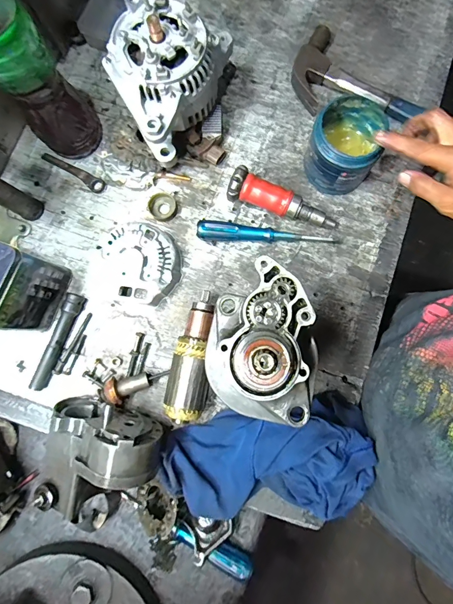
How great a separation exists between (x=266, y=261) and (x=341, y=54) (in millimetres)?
434

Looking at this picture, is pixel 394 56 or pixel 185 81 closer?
pixel 185 81

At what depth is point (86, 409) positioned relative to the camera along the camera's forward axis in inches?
18.47

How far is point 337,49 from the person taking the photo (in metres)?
0.527

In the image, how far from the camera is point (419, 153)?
35.6 centimetres

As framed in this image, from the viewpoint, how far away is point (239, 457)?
1.428 ft

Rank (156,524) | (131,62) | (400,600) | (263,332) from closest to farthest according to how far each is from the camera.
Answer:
(263,332), (131,62), (156,524), (400,600)

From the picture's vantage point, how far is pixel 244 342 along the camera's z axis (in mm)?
315

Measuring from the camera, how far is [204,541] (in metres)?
0.468

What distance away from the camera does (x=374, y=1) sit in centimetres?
53.5

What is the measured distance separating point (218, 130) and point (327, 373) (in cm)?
37.1

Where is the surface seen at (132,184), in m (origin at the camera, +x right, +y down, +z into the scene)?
(-0.131, -0.169, 0.505)

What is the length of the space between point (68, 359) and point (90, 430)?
0.411 ft

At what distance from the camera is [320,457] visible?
0.401 m

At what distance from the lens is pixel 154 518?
0.478 m

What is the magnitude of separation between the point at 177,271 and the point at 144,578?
38.9cm

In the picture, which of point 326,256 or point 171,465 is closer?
point 171,465

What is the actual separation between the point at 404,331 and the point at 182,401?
302mm

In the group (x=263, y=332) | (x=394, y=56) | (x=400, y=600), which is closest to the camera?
(x=263, y=332)

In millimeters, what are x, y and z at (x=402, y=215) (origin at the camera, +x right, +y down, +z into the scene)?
(258, -127, 495)

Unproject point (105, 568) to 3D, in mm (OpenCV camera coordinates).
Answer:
(-140, 312, 461)

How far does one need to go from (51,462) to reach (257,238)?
35.7 centimetres

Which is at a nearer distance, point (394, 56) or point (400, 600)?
point (394, 56)
